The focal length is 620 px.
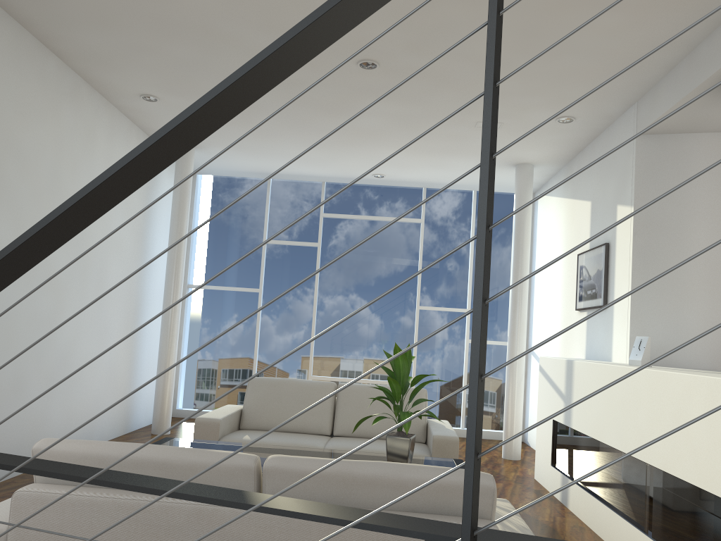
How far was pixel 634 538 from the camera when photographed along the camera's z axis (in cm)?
268

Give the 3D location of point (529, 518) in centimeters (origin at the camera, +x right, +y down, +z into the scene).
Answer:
(90, 123, 330)

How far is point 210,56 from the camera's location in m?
3.50

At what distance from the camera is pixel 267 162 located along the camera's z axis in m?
5.63

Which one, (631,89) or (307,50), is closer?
(307,50)

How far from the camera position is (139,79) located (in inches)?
154

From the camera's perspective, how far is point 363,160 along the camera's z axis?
536 cm

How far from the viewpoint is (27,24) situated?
128 inches

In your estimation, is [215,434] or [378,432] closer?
[215,434]

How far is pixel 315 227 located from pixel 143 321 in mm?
1915

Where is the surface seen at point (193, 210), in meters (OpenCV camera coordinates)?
(-1.66, -0.76, 6.21)

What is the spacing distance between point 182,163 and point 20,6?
7.17 ft

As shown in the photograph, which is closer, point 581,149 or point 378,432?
point 378,432

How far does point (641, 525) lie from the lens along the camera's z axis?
2663mm

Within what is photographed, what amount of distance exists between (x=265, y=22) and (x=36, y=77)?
137cm

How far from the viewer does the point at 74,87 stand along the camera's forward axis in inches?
152

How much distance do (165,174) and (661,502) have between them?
4.60 meters

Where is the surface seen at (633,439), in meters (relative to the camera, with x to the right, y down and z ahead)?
(1.20, 0.67, 2.75)

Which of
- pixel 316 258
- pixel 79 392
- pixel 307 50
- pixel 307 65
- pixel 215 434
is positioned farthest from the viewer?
pixel 316 258

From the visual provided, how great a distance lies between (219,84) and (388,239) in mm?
5579

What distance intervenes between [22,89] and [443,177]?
3.55 metres

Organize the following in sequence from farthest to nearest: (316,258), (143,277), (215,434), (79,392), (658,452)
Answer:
(316,258) > (143,277) > (79,392) > (215,434) > (658,452)

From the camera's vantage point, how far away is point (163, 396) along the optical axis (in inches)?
200
